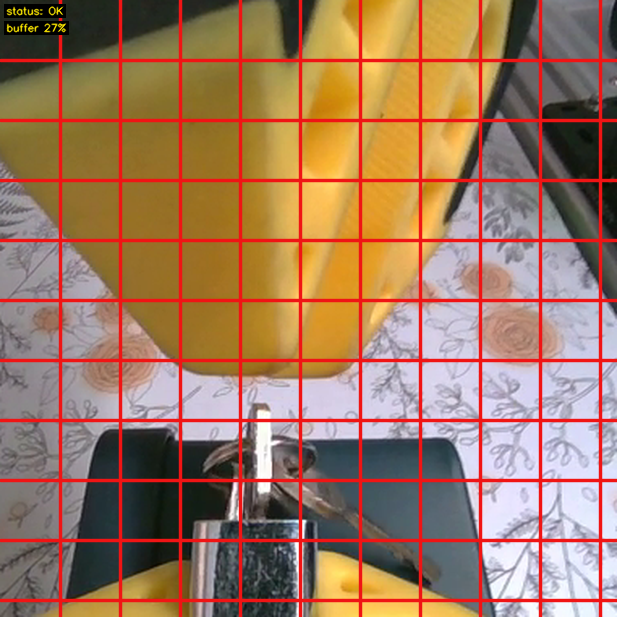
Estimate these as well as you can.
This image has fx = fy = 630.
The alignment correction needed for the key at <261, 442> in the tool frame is 0.2 centimetres right and 2.2 centimetres up.
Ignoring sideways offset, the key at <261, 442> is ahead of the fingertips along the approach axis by 0.6 centimetres.
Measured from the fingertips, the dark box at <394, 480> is 4.3 centimetres away.
